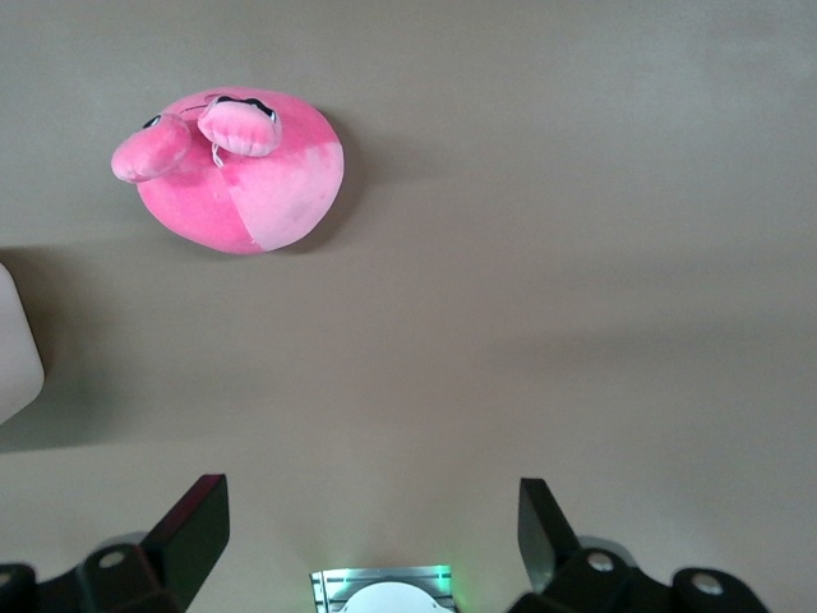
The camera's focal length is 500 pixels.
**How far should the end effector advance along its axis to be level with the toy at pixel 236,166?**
24 centimeters

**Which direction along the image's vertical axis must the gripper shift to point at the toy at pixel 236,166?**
up

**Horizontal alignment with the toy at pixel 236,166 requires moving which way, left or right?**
left

